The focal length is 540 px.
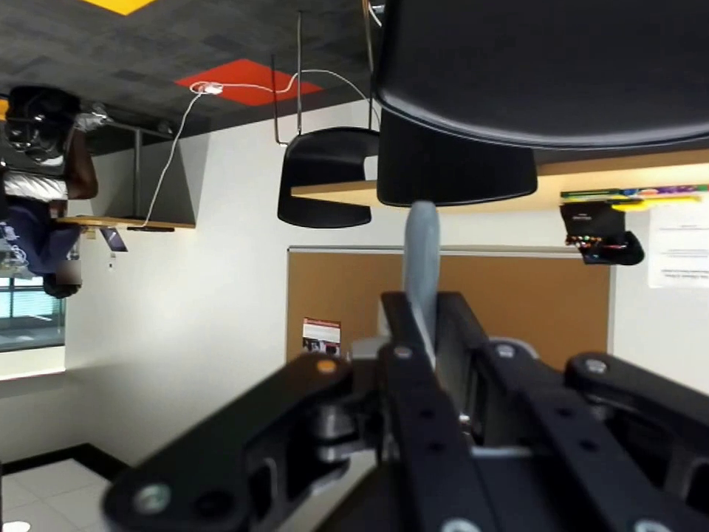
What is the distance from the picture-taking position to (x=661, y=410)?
0.358 feet

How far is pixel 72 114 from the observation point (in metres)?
2.956

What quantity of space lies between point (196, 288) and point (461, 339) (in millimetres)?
3631

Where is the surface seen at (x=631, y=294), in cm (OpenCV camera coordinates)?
(105.5, 10.9, 214.8)

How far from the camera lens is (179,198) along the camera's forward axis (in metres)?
3.696

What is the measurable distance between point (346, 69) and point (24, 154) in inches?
74.66

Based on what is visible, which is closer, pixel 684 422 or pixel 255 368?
pixel 684 422

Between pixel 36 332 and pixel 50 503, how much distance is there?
6.896 feet

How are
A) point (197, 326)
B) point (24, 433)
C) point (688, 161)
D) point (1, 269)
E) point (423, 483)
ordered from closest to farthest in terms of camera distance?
point (423, 483), point (688, 161), point (197, 326), point (24, 433), point (1, 269)

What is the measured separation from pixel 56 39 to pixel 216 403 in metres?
2.284

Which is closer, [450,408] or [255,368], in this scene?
[450,408]

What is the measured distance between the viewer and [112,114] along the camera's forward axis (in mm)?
3255

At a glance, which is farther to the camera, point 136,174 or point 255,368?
point 136,174

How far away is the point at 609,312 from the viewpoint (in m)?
2.219

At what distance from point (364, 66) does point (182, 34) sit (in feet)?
2.800

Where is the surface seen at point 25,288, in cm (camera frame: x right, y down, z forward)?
(-315.3, 21.5, 501.3)

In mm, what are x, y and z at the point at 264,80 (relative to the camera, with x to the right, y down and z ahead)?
(-461, -942, 2725)

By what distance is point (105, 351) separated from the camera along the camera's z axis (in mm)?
4197

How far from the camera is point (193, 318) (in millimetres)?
3620

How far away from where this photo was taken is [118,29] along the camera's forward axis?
2.125 m

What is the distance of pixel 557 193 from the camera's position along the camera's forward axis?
1672mm

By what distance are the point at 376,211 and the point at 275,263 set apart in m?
0.772

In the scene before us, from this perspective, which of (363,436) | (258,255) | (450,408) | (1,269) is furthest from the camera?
(1,269)
